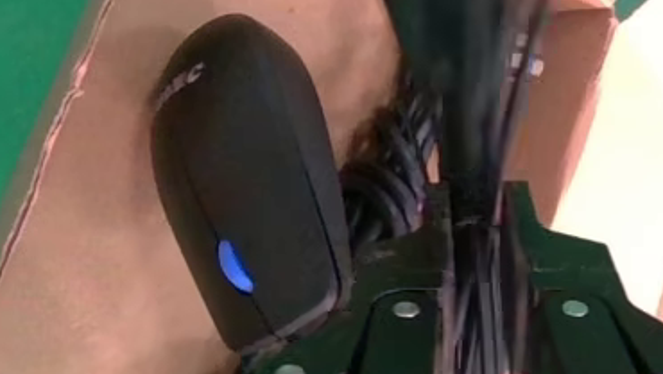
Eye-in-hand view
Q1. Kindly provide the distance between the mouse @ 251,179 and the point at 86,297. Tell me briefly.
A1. I get 72 mm.

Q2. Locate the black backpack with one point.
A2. I'd need a view that shows the black backpack, and this one doesn't.

